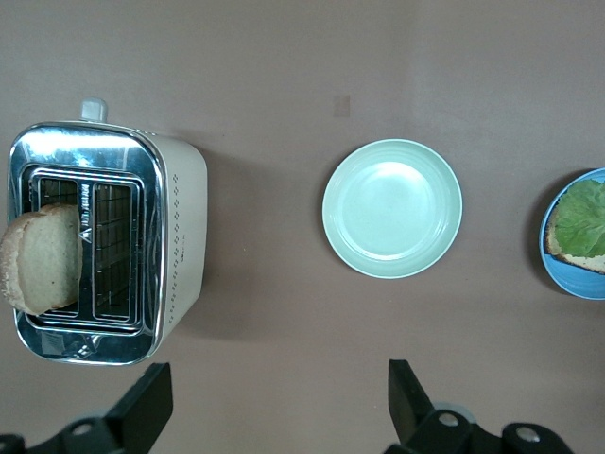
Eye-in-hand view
Operator: After mirroring the image horizontally, which of the two has the larger x coordinate, the slice at (41, 255) or the toaster at (135, 183)?
[a] the slice
[b] the toaster
Robot: [a]
Operator: If the image were flipped vertically, which would be further left, the toaster at (135, 183) or the slice at (41, 255)?
[a] the toaster
[b] the slice
Robot: [b]
